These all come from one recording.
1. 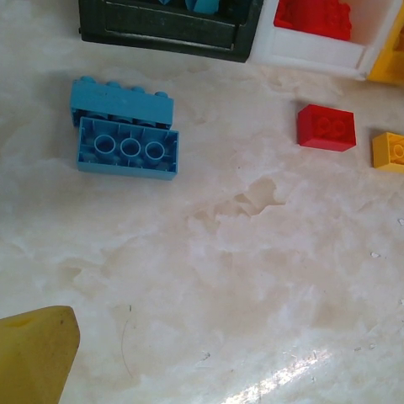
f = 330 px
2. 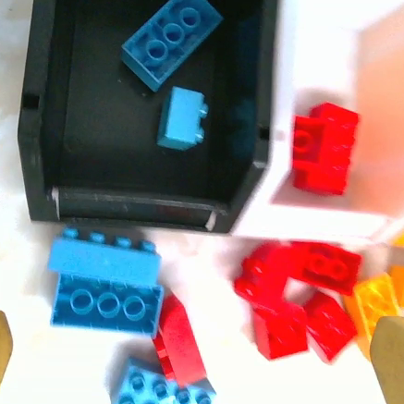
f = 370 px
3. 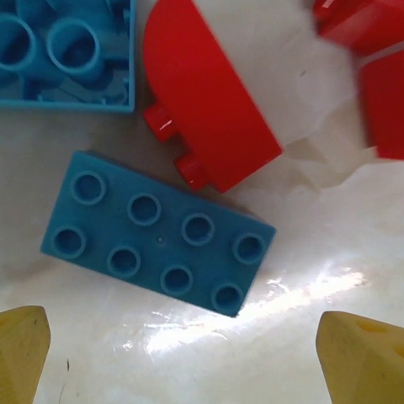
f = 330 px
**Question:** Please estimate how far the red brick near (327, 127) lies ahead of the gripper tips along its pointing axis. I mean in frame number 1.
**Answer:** around 0.22 meters

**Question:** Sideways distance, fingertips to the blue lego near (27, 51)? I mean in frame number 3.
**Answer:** left: 0.04 meters

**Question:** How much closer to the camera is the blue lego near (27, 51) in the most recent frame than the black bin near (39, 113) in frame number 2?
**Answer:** 0.07 meters

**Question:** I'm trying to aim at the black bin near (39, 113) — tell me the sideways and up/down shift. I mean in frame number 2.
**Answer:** left: 0.07 meters, up: 0.04 meters

